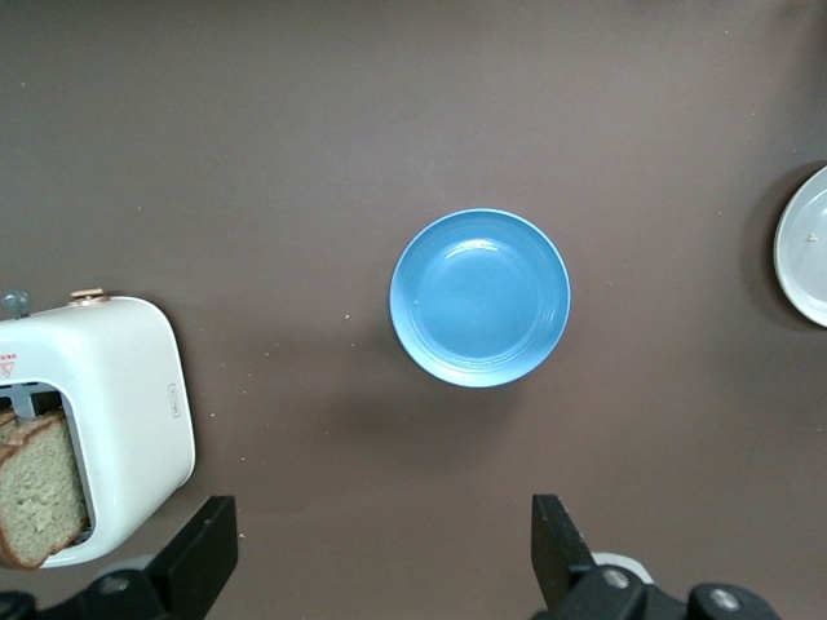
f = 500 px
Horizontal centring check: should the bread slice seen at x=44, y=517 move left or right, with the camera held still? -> right
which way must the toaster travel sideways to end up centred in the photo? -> right
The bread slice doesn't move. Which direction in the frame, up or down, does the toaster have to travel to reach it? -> down
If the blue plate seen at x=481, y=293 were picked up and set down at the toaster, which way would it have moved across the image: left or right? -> left
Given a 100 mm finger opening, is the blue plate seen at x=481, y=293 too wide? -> yes
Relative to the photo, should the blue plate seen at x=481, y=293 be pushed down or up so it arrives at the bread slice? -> down
